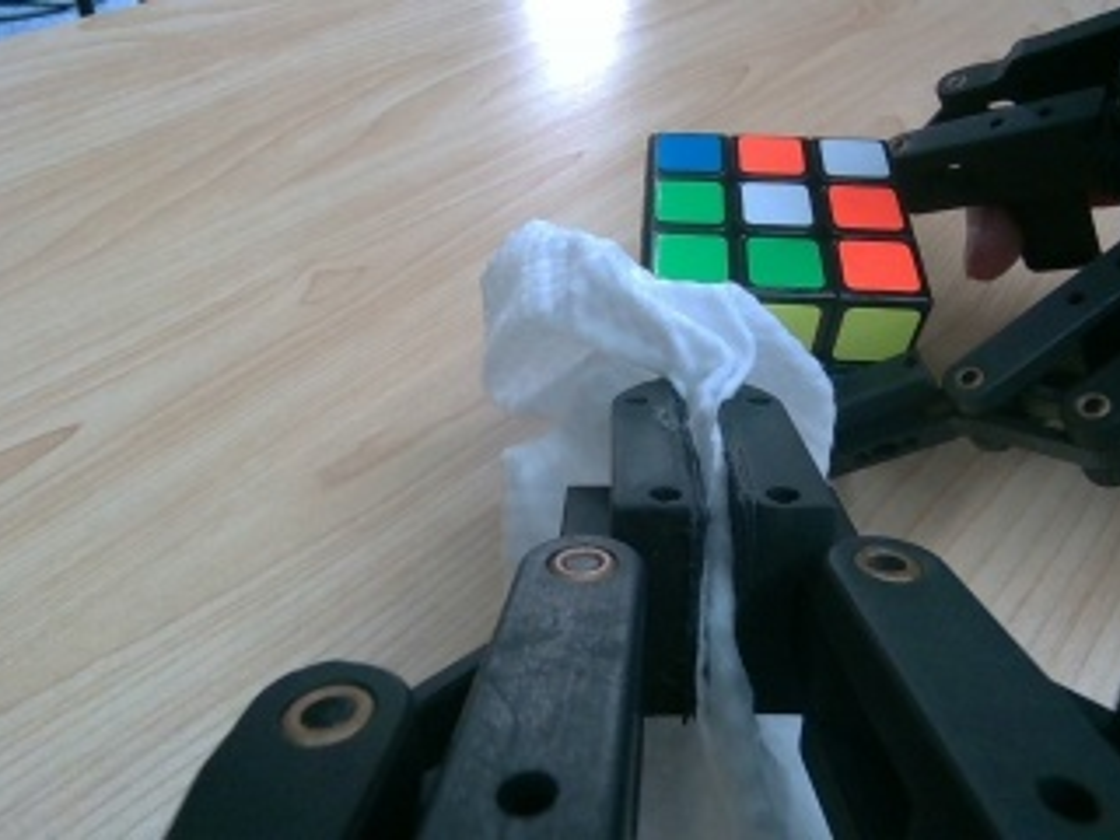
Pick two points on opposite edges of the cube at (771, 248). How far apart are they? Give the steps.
True size ≈ 5.4 cm
Endpoints: (645, 244), (914, 254)
Size in pixels = √((914 − 645)² + (254 − 244)²) = 269 px
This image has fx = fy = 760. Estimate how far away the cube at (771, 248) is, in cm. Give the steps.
Distance from the camera = focal length × true size ÷ size in pixels = 760 × 5.4 ÷ 269 = 15.3 cm
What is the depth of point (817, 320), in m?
0.147
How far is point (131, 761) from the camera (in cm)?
14.0
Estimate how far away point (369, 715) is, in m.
0.057
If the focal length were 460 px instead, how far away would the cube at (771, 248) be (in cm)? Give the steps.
Distance from the camera = focal length × true size ÷ size in pixels = 460 × 5.4 ÷ 269 = 9.2 cm
